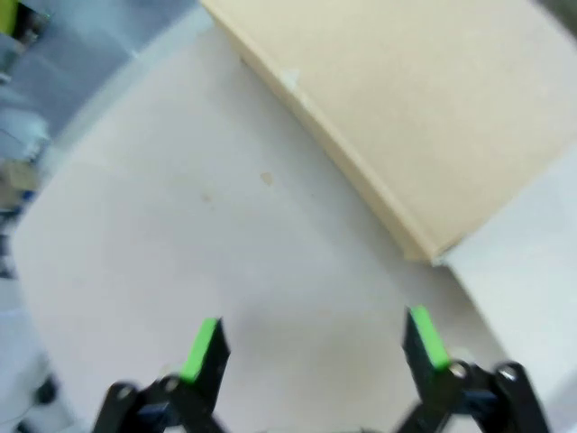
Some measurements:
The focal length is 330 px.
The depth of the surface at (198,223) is 0.29 meters.
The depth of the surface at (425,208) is 0.15 meters.
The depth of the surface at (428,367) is 0.10 meters.
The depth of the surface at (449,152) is 0.15 meters.
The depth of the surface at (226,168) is 0.29 meters.
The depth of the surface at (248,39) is 0.18 meters.
